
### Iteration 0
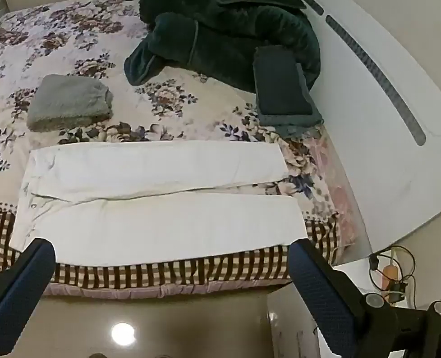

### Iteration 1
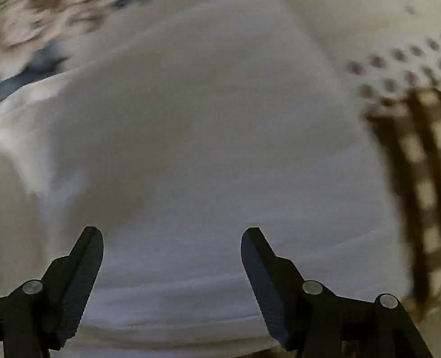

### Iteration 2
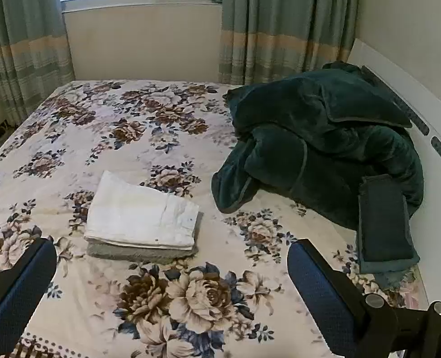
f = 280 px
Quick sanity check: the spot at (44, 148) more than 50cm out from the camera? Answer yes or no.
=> yes
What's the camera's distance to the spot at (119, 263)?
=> 73.1cm
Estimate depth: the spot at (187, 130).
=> 125.1cm
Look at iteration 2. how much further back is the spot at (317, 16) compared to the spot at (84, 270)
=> 75.5cm
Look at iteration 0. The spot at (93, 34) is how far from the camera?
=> 117.0cm
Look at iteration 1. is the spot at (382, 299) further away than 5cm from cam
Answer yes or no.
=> yes
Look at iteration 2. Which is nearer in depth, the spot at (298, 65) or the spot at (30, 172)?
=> the spot at (30, 172)
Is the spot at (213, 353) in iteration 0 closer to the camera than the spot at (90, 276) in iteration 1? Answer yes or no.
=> no
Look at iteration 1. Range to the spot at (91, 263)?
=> 9.8cm
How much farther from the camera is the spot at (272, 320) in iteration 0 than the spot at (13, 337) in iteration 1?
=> 100.3cm
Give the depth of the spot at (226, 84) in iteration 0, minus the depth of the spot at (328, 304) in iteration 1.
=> 102.1cm
